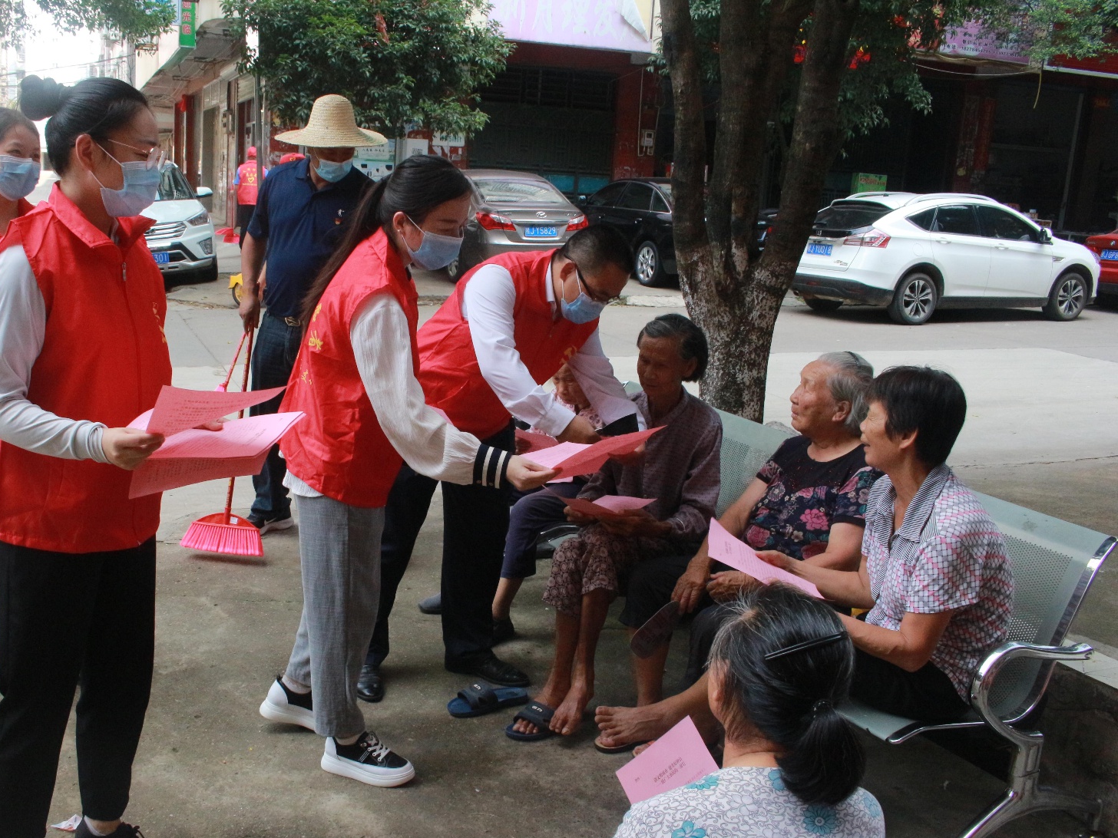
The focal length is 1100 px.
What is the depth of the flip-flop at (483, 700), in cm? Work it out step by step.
Edges: (447, 710), (526, 690)
Actual span ≈ 26.9 cm
Span in the image = sqrt((526 - 447)^2 + (710 - 690)^2) = 81 px
Depth = focal length * actual span / span in the image = 1100 * 26.9 / 81 = 365.3 cm
